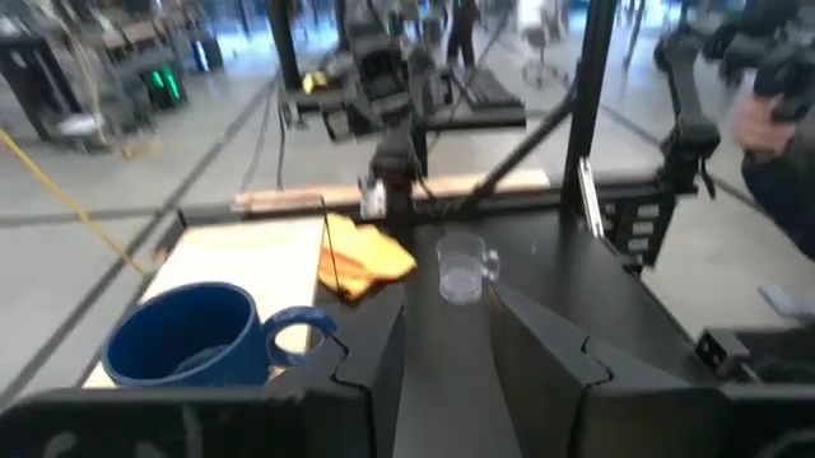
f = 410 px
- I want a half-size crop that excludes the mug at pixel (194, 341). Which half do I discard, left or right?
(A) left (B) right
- A
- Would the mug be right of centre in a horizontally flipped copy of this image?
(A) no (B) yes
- B
